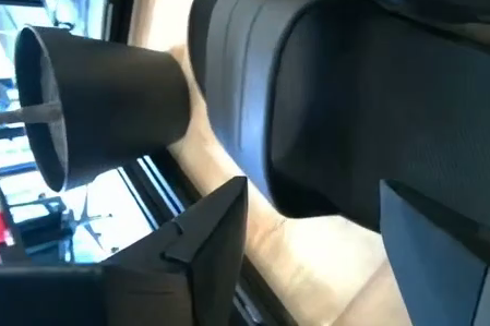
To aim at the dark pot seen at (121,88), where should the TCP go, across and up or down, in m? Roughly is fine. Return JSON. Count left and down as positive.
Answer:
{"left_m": 0.11, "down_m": -0.01}
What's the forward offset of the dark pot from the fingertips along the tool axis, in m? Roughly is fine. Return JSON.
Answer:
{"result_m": 0.12}
